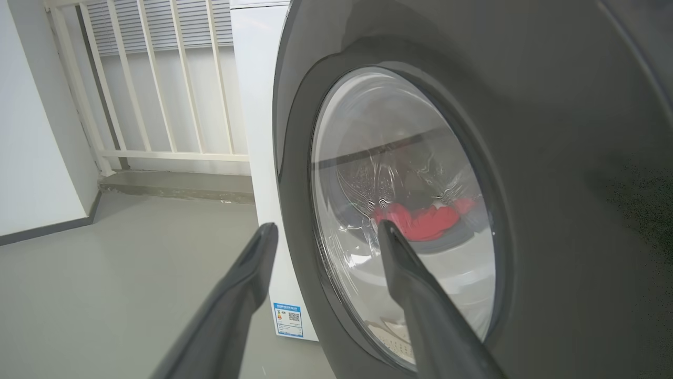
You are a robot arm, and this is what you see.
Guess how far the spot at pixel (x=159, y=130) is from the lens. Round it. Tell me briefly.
About 1.5 m.
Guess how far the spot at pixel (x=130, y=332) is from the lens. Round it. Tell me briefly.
About 0.7 m.
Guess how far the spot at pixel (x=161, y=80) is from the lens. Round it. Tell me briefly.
About 1.3 m.
